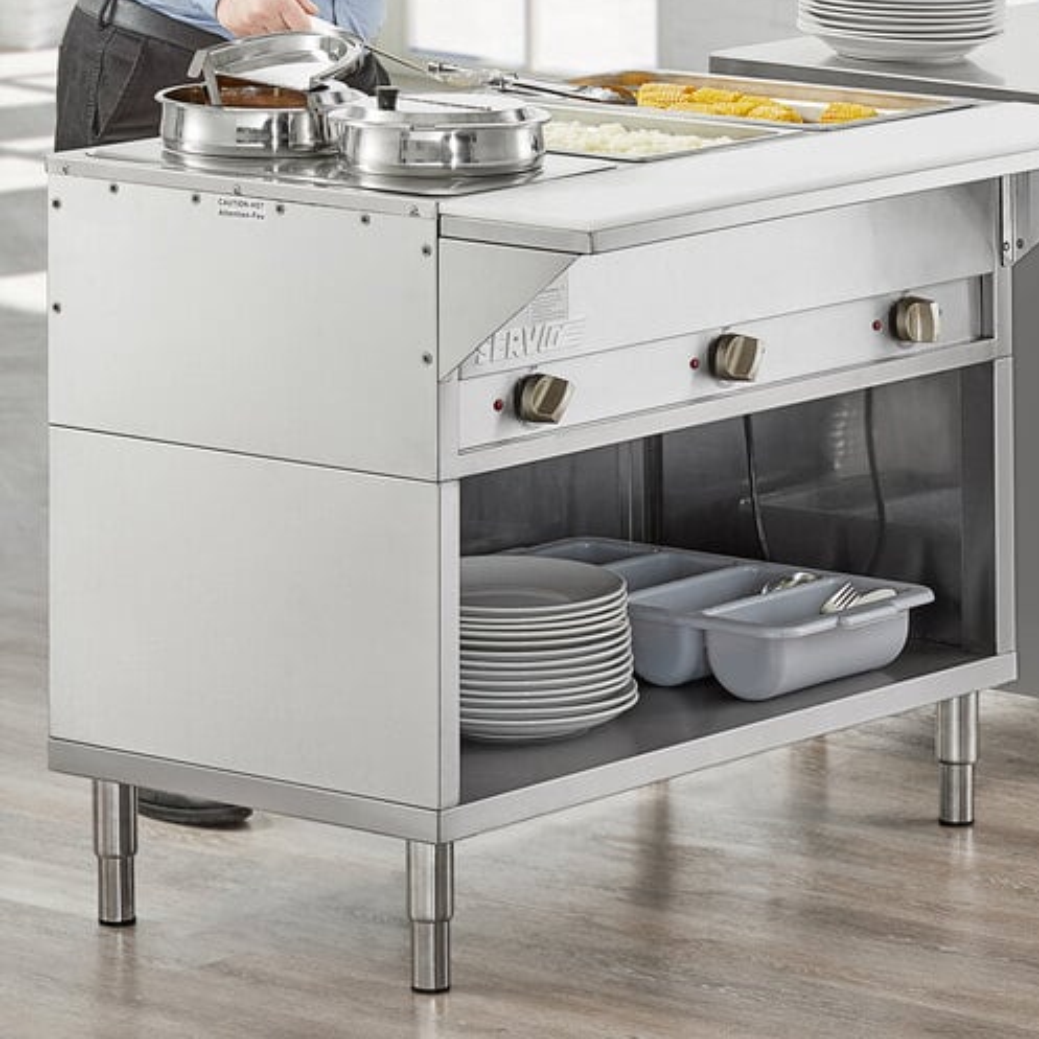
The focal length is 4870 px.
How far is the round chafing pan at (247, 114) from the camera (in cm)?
538.8
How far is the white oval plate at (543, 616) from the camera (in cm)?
561.7
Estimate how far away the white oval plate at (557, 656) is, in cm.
559.3
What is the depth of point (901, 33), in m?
7.012
